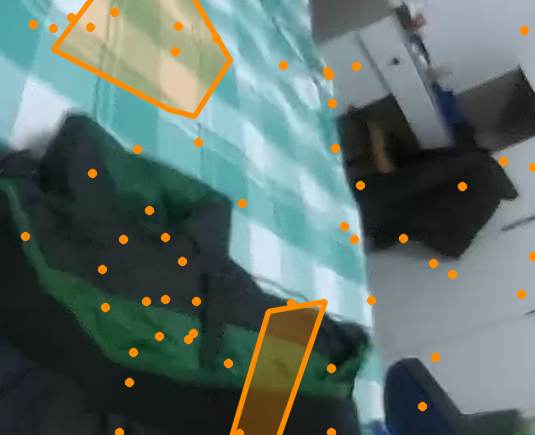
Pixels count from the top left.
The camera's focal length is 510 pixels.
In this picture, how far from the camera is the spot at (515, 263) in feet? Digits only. 7.7
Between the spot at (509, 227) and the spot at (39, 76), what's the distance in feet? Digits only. 8.2
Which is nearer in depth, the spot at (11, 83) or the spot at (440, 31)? spot at (11, 83)
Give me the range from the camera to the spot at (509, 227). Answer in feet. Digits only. 8.0
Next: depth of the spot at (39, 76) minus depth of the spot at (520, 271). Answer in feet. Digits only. -6.3
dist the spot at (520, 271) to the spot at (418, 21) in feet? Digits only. 4.2
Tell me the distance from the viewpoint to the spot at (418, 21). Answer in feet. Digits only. 7.2
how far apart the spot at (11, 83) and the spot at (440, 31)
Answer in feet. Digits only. 8.6
